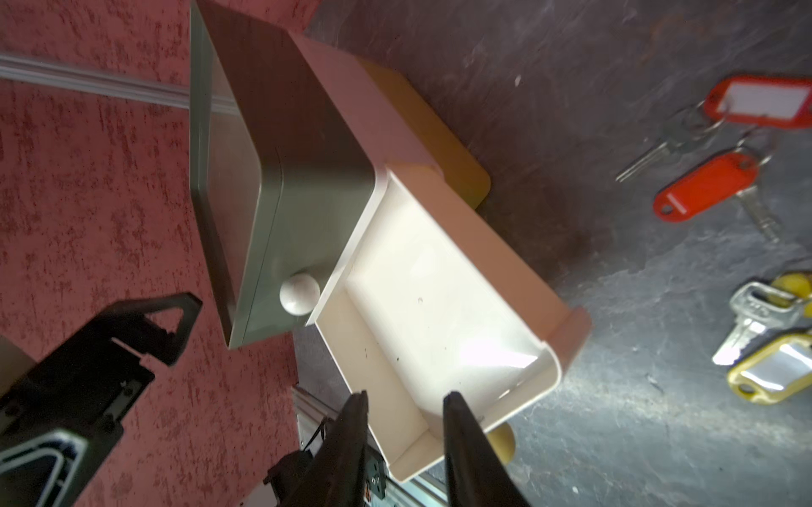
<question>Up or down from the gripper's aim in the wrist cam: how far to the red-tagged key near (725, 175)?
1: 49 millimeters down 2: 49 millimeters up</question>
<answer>2: 49 millimeters up</answer>
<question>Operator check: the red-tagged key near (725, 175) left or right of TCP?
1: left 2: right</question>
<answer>2: right</answer>
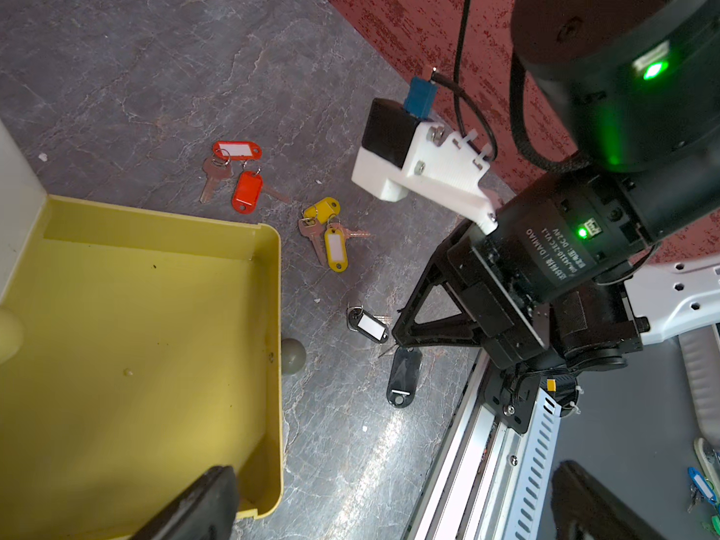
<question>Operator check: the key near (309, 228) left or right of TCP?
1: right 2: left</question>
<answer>2: left</answer>
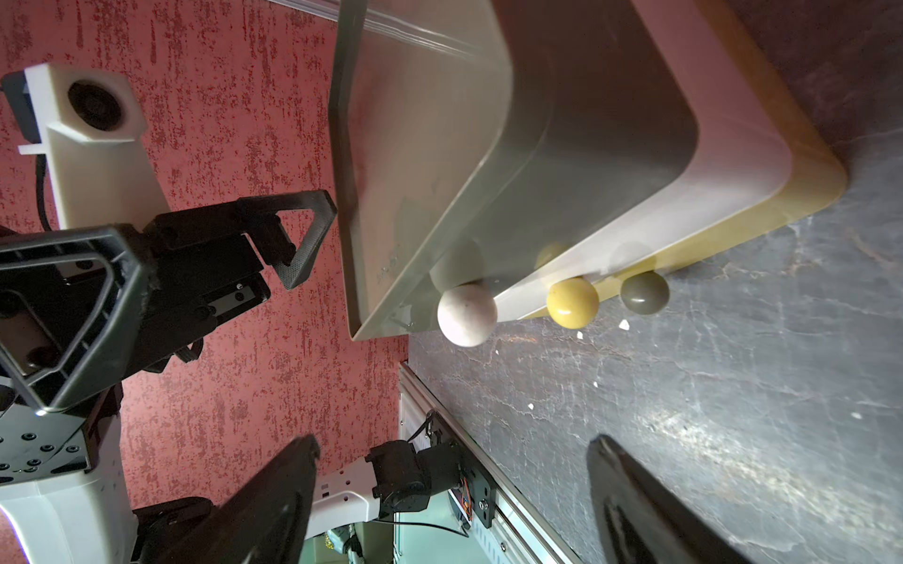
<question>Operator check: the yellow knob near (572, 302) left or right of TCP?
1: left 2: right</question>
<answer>2: right</answer>
